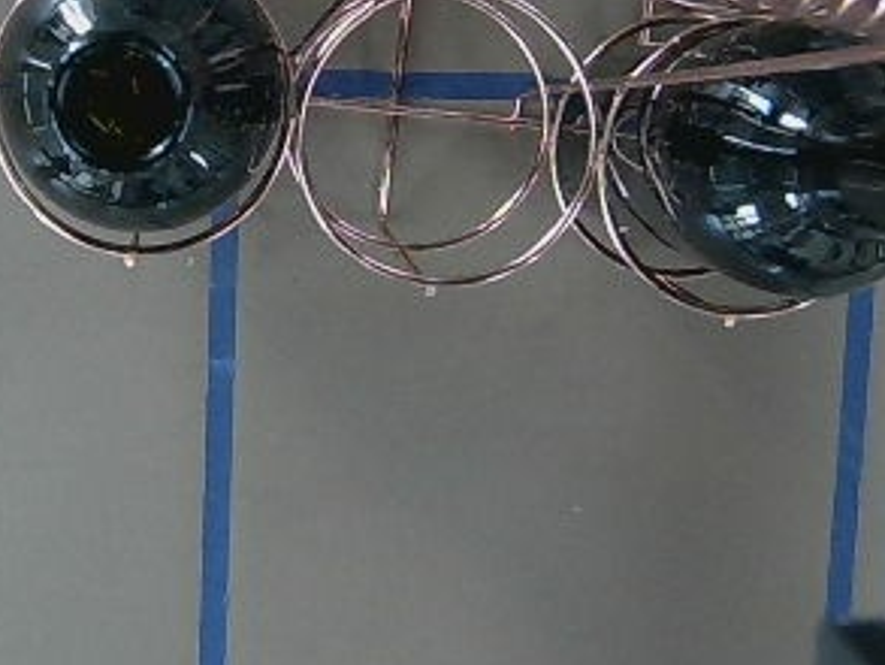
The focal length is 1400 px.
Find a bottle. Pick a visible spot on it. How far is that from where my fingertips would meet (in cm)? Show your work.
Where the fingertips would meet: at (381, 658), depth ≈ 16.0 cm
Bottle: at (801, 185), depth ≈ 33.1 cm
Forward = object depth − fingertip depth = 33.1 − 16.0 = 17.1 cm
Right of the fingertips ≈ 11.1 cm
Down from the fingertips ≈ -4.8 cm
Distance = √(forward² + right² + down²) = √(17.1² + 11.1² + (-4.8)²) = 20.9 cm
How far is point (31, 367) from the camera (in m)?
0.51
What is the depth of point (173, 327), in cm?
51.2
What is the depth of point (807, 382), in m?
0.53
